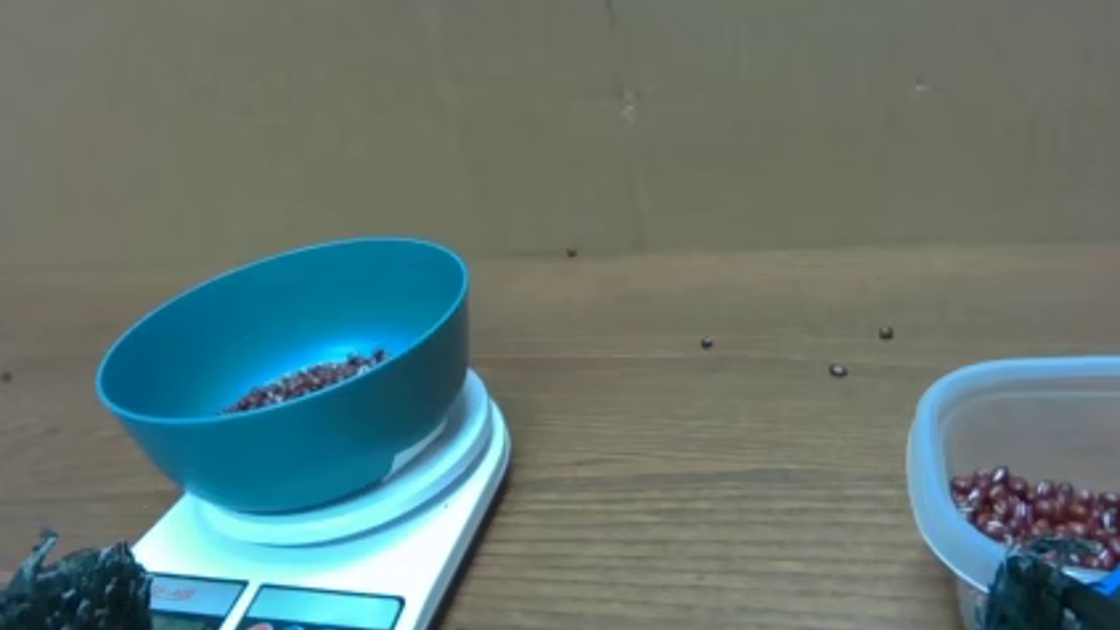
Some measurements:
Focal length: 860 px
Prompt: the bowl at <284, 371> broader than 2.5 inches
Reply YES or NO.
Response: YES

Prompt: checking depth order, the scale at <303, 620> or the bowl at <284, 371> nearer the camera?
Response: scale

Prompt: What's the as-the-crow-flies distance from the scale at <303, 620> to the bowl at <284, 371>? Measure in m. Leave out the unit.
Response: 0.163

